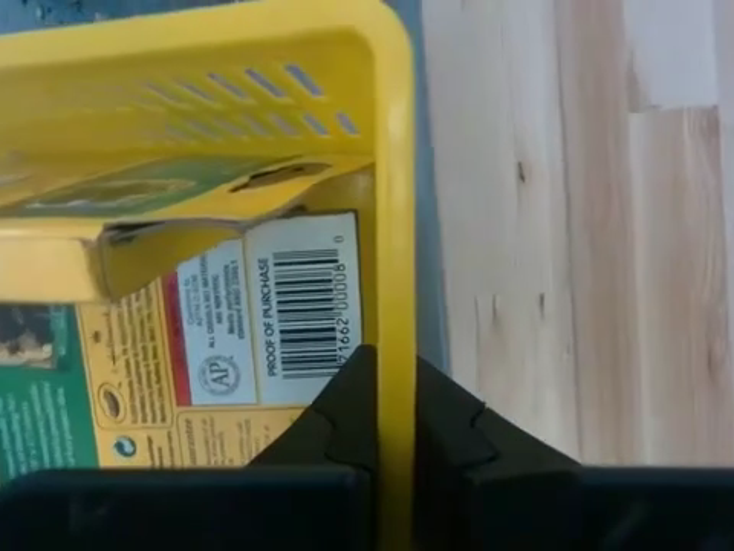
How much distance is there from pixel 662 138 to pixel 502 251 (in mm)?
105

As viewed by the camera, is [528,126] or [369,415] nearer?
[369,415]

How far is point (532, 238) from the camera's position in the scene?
0.294 m

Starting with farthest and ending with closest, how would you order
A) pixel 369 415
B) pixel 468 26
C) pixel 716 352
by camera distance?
pixel 468 26 → pixel 716 352 → pixel 369 415

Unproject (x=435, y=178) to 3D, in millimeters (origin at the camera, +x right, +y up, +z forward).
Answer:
(41, 59, 306)

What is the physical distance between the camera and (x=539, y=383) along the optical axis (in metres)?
0.290

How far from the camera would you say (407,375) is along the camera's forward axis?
0.236 ft

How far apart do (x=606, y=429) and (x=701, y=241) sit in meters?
0.115

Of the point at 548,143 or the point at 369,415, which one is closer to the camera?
the point at 369,415

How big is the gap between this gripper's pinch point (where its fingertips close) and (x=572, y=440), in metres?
0.221

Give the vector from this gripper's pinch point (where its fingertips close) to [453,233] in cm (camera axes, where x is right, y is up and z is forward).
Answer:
(4.8, 4.5, 19.3)

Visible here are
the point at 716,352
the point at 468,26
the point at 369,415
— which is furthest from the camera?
the point at 468,26

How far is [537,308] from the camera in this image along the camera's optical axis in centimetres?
29.2

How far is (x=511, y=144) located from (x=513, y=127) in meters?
0.010

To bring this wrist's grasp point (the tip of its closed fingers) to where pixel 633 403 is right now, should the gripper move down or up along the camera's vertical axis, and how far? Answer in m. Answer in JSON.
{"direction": "down", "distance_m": 0.051}

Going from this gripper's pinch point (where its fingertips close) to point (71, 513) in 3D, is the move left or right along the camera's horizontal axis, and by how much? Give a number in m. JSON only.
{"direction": "left", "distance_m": 0.025}

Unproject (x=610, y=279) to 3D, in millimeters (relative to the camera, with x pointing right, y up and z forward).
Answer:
(137, -2, 285)

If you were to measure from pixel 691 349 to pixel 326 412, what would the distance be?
0.274 meters

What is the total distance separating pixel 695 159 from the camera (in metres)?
0.278

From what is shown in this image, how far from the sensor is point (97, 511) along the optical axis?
34 mm

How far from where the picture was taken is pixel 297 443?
2.47 inches

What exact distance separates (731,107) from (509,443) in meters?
0.297

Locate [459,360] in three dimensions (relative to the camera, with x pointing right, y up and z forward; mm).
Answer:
(55, -51, 300)

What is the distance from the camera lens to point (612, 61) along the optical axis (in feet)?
0.945

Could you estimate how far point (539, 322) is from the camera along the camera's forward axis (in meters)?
0.292

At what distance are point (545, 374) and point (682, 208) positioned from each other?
0.117 metres
